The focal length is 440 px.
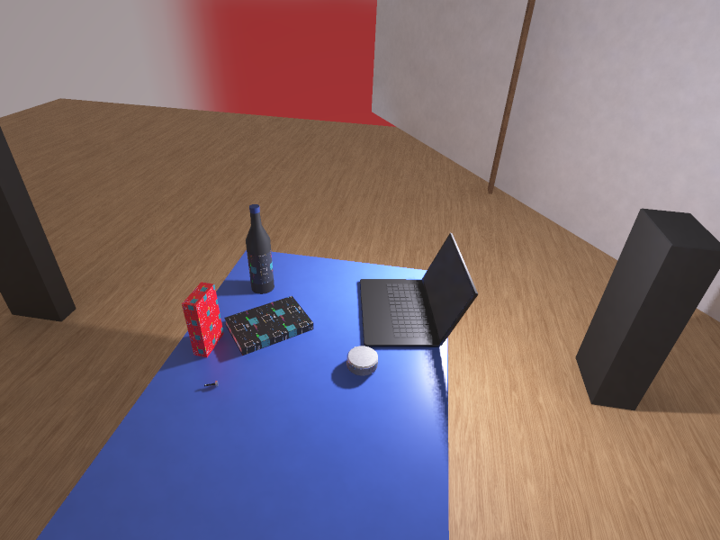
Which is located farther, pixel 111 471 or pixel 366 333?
pixel 366 333

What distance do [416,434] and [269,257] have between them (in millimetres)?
701

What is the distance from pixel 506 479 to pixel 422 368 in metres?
0.764

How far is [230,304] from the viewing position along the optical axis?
1.404 metres

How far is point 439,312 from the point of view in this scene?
1330 mm

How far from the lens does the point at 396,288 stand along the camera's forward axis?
4.880ft

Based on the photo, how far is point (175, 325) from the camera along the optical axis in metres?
2.266

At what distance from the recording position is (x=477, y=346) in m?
2.224

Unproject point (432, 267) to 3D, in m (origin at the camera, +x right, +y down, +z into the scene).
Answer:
(0.244, -0.008, 1.484)

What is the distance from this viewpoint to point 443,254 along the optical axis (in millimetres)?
1436

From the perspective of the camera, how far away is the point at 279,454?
0.977 meters

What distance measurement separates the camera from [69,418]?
5.860ft

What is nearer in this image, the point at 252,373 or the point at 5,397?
the point at 252,373

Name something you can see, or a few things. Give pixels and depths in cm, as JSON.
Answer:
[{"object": "laptop", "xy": [418, 303], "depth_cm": 142.4}, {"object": "bottle", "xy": [259, 255], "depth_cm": 137.0}, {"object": "can", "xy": [362, 361], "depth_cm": 117.3}, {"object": "book", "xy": [268, 325], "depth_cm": 129.0}]

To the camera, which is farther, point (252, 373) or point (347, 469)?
point (252, 373)

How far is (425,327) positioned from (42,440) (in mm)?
1546

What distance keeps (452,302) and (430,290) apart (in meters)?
0.172

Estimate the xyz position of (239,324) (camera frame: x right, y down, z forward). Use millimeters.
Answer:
(-352, 159, 1288)
